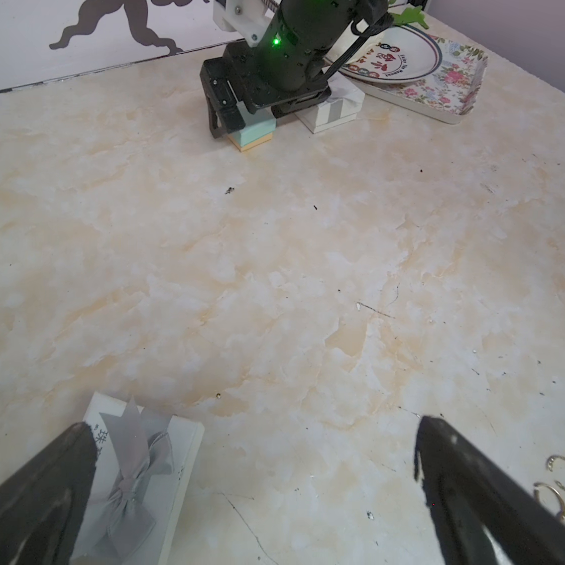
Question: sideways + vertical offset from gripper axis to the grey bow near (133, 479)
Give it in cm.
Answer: The gripper should go 6.8 cm left and 10.6 cm down.

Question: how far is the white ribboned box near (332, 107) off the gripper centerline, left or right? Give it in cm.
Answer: 10.1 cm right or so.

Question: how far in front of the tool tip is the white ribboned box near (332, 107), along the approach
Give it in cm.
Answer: Approximately 39.2 cm.

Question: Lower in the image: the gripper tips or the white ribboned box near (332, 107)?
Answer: In the image, the gripper tips appear lower than the white ribboned box near (332, 107).

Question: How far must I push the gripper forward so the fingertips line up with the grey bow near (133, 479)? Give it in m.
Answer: It's 0.053 m.

